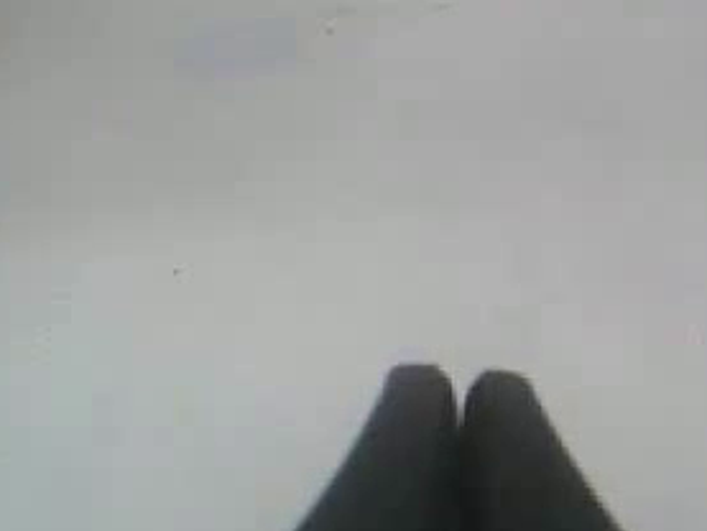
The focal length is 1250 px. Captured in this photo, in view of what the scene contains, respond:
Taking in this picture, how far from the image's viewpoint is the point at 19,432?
34.5 cm

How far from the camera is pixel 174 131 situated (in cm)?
43.6

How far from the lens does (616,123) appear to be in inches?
16.03

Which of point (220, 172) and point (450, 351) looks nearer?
point (450, 351)

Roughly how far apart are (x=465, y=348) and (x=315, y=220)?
7.3 cm

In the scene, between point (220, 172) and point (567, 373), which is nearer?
point (567, 373)

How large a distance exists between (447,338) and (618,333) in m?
0.046

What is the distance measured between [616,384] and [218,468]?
102 millimetres

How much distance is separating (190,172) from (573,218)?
127 mm

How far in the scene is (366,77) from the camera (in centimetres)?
44.5

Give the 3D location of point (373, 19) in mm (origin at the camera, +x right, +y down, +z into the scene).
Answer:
(8, -92, 474)

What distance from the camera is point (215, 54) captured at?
469mm

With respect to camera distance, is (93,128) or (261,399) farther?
(93,128)

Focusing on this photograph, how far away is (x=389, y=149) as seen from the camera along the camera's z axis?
0.414m

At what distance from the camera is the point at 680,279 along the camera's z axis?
350mm

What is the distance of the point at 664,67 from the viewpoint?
16.79 inches

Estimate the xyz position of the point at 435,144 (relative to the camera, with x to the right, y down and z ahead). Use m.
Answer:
(0.027, -0.039, 0.411)

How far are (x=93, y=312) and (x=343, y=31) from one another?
0.155 m

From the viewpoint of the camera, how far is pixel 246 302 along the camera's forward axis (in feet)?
1.210

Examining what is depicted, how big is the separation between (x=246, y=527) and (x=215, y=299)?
80 millimetres

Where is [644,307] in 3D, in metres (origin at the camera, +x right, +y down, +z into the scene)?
(0.080, 0.012, 0.345)
